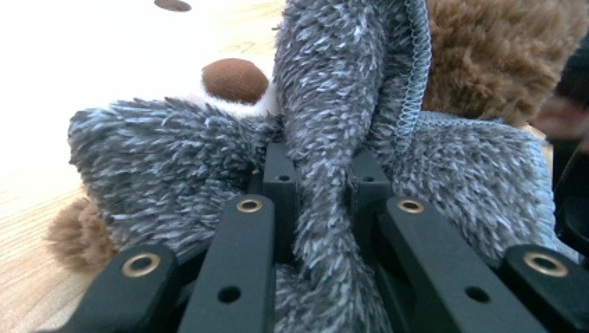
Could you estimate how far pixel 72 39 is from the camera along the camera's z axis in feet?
0.971

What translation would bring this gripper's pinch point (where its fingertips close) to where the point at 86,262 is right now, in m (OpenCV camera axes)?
(-0.111, 0.054, 0.046)

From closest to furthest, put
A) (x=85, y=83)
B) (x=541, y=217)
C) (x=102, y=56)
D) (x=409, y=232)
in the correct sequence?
1. (x=409, y=232)
2. (x=541, y=217)
3. (x=85, y=83)
4. (x=102, y=56)

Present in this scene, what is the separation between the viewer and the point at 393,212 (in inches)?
2.94

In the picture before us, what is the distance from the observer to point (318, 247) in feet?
0.272

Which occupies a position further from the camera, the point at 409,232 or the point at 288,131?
the point at 288,131

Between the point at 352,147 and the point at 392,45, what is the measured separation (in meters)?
0.050

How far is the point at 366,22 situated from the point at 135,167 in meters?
0.089

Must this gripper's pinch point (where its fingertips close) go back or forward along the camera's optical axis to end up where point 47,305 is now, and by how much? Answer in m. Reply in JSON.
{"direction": "forward", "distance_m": 0.031}

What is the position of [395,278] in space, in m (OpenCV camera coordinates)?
(0.025, 0.028, 0.075)

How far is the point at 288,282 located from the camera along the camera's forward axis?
0.269 ft

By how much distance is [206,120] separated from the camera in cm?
10.3

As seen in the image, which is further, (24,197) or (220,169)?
(24,197)

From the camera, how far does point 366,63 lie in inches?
4.09

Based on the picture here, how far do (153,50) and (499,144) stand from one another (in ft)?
1.088

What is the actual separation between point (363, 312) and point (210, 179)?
0.208 feet

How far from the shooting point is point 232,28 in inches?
16.19

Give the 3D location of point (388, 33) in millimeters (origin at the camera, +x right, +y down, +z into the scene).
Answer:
(36, -51, 114)

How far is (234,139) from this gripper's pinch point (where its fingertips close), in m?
0.027

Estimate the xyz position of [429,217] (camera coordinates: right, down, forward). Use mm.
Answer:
(33, 12, 72)

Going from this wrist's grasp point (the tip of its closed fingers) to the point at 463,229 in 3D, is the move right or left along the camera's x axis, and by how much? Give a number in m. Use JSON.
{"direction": "right", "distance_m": 0.046}

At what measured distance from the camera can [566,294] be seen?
53 mm

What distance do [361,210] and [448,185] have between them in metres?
0.034

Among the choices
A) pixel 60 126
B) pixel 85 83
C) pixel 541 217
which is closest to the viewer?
pixel 541 217

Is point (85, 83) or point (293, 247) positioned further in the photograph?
point (85, 83)

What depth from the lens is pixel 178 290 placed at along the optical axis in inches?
2.56

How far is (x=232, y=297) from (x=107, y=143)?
6.5 centimetres
